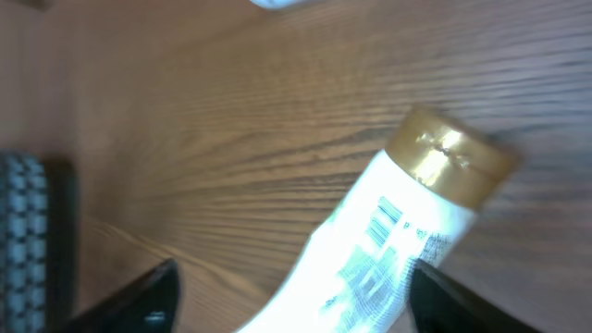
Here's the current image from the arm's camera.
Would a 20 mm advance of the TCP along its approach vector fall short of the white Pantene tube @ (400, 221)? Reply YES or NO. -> YES
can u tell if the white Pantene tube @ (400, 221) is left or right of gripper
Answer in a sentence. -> From the hand's current position, the white Pantene tube @ (400, 221) is to the right.
